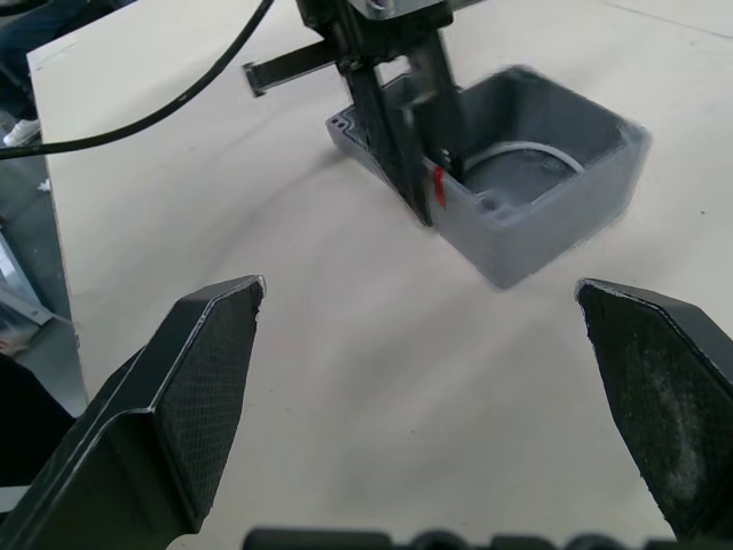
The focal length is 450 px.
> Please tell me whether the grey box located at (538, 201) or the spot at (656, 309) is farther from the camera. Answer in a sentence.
Of the grey box located at (538, 201) and the spot at (656, 309), the more distant from the viewpoint is the grey box located at (538, 201).
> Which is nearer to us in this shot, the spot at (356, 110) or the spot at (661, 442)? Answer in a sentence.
Out of the spot at (356, 110) and the spot at (661, 442), closest to the camera is the spot at (661, 442).
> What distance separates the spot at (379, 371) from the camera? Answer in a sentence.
The spot at (379, 371) has a depth from the camera of 17.7 cm.
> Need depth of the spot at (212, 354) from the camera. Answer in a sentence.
The spot at (212, 354) is at a depth of 7.4 cm.
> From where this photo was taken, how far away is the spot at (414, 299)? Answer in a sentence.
The spot at (414, 299) is at a depth of 19.4 cm.
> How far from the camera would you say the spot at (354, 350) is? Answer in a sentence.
The range from the camera to the spot at (354, 350) is 18.5 cm.
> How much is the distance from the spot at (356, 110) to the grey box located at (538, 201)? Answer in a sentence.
Between the spot at (356, 110) and the grey box located at (538, 201), the distance is 8.9 cm.
